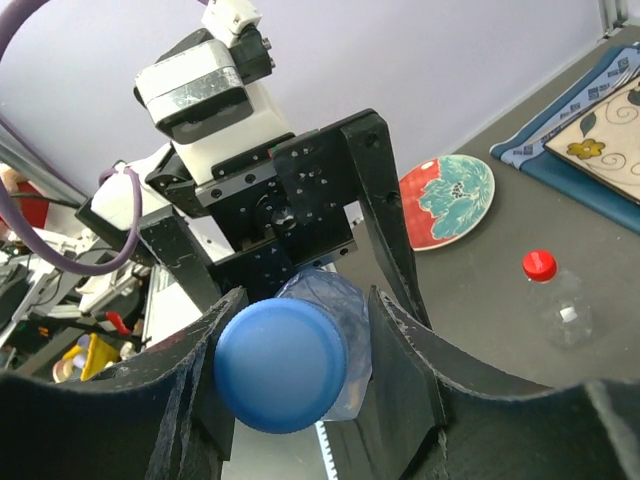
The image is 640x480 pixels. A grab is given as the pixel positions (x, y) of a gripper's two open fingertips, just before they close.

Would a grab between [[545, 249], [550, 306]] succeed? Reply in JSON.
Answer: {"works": true}

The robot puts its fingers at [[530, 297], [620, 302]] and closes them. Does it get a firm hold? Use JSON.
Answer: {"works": false, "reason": "slips"}

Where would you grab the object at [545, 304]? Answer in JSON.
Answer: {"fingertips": [[508, 277], [584, 279]]}

